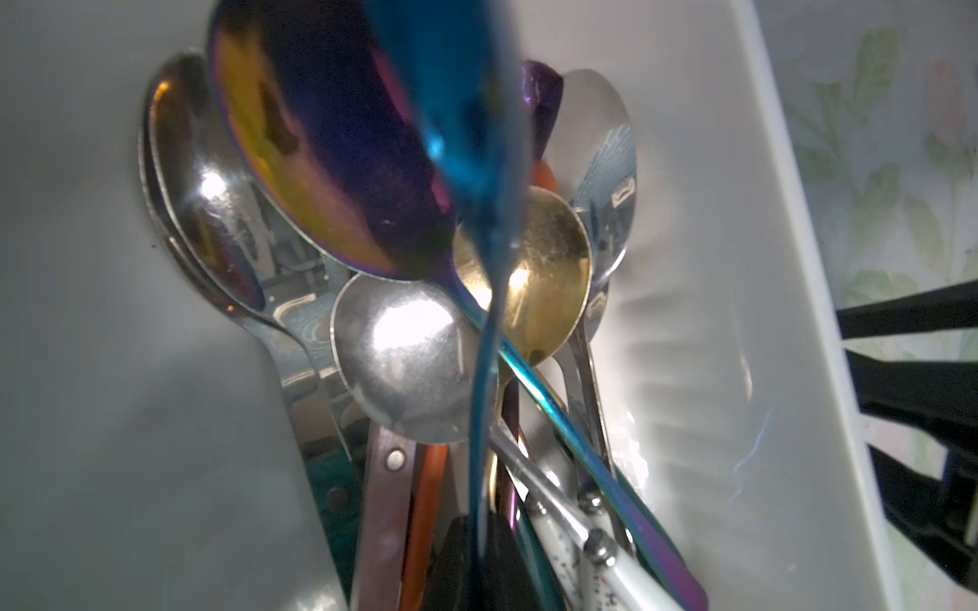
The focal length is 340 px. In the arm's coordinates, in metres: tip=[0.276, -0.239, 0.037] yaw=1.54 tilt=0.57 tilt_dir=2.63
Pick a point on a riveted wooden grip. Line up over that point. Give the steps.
Riveted wooden grip: pixel (392, 476)
Where the gripper would land: (458, 482)
Gap right in the image ≈ -0.023 m
Gap up in the image ≈ 0.013 m
Image right, in the arm's axes = (cos(yaw), sin(yaw)) = (cos(1.54), sin(1.54)) = (0.031, 1.000)
Image up, in the arm's axes = (-sin(yaw), cos(yaw)) = (-1.000, 0.031)
Move = gap right × image right + gap up × image up = -0.023 × (0.031, 1.000) + 0.013 × (-1.000, 0.031) = (-0.014, -0.023) m
Goal = tip + move = (0.276, -0.239) + (-0.014, -0.023) = (0.262, -0.262) m
Distance to move = √((-0.014)² + (-0.023)²) = 0.027 m
Lined up before the move (within 0.02 m)? 0.027 ≥ 0.02, so no
